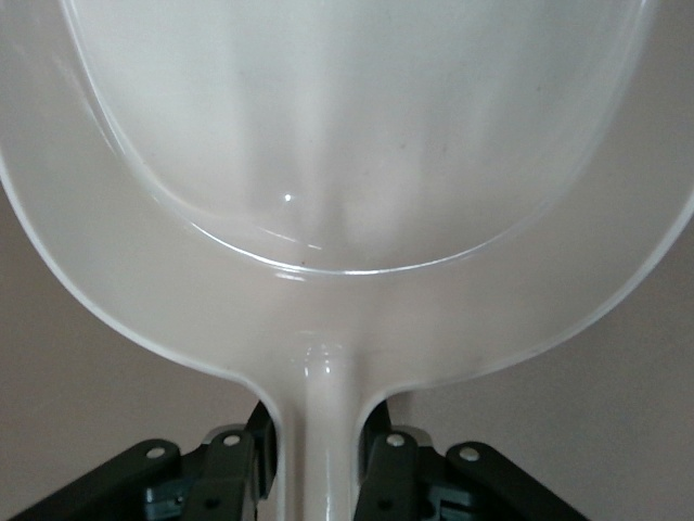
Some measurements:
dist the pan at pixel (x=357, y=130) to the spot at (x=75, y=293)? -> 117 mm
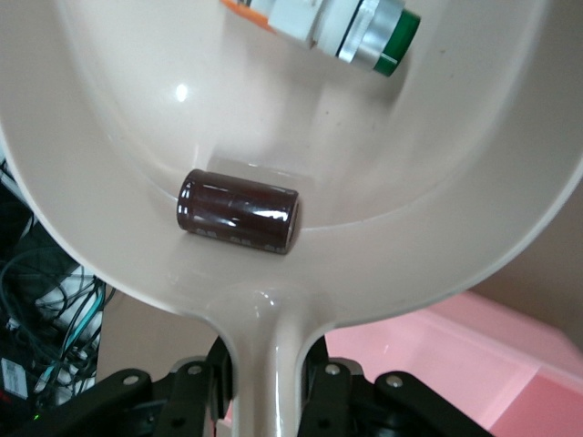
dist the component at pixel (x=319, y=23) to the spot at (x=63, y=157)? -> 123 mm
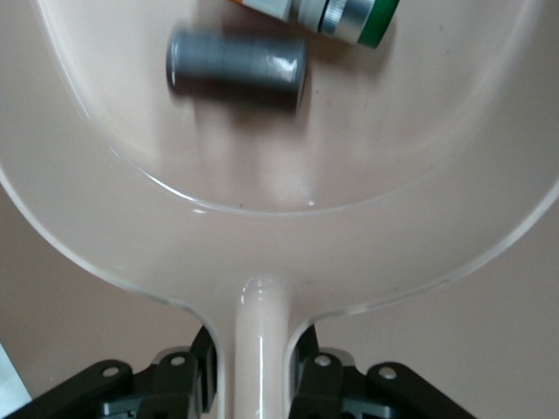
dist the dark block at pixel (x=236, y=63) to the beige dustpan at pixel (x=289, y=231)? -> 80 mm
